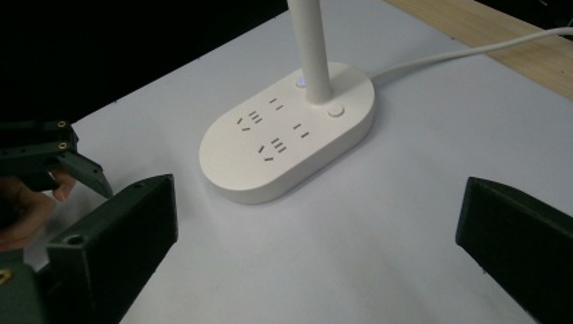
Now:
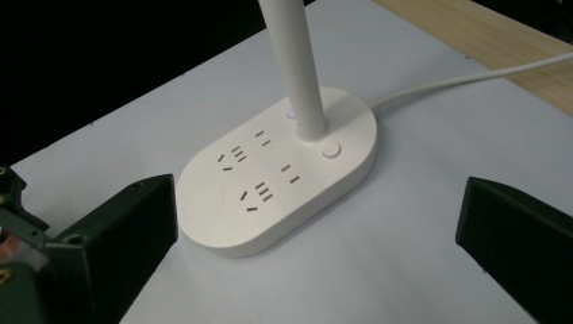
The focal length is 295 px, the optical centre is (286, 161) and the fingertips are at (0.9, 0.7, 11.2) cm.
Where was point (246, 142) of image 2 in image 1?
[261, 107]
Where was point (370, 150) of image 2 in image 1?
[369, 110]
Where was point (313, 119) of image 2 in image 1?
[322, 85]
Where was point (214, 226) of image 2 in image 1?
[235, 173]
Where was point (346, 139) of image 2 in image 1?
[349, 102]
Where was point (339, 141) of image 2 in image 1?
[343, 103]
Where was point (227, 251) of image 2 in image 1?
[247, 194]
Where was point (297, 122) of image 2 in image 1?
[307, 89]
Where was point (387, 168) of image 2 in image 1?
[383, 130]
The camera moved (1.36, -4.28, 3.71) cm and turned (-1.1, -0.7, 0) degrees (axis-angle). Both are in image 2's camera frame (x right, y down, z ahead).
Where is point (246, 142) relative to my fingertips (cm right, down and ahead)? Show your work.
Same point in image 1: (261, 107)
Lens distortion: small
Corrected for the turn = (261, 107) rotated by (1.1, 0.7, 0) degrees = (265, 101)
Disparity in y = 101 - 142 = -41 px
Pixels from centre = 101 - 161 = -60 px
Depth = (focal length · move down - pixels from centre · move ahead) / disparity = (295 · (-4.28) - (-60) · 3.71) / (-41) = (-1262.6 - (-222.6)) / (-41) = -1040 / (-41) = 25.4 cm
Right of the camera = (x - centre x) · depth / focal length = (246 - 286) · 25.4 / 295 = -3.4 cm
Down from the camera = (y - centre y) · depth / focal length = (142 - 161) · 25.4 / 295 = -1.6 cm
Offset = (right, down, depth) - fingertips = (-3.4, -1.6, 25.4) - (0.9, 0.7, 11.2) = (-4.3, -2.3, 14.2) cm
Is that point where the fingertips would close? no
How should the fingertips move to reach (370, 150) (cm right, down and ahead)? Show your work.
Same point in image 1: (369, 110)
Lens distortion: small
Corrected for the turn = (369, 110) rotated by (1.1, 0.7, 0) degrees = (373, 104)
Disparity in y = 104 - 150 = -46 px
Pixels from centre = 104 - 161 = -57 px
Depth = (focal length · move down - pixels from centre · move ahead) / disparity = (295 · (-4.28) - (-57) · 3.71) / (-46) = (-1262.6 - (-211.47)) / (-46) = -1051.13 / (-46) = 22.9 cm
Right of the camera = (x - centre x) · depth / focal length = (370 - 286) · 22.9 / 295 = 6.5 cm
Down from the camera = (y - centre y) · depth / focal length = (150 - 161) · 22.9 / 295 = -0.9 cm
Offset = (right, down, depth) - fingertips = (6.5, -0.9, 22.9) - (0.9, 0.7, 11.2) = (5.6, -1.6, 11.7) cm
Is that point where the fingertips would close? no
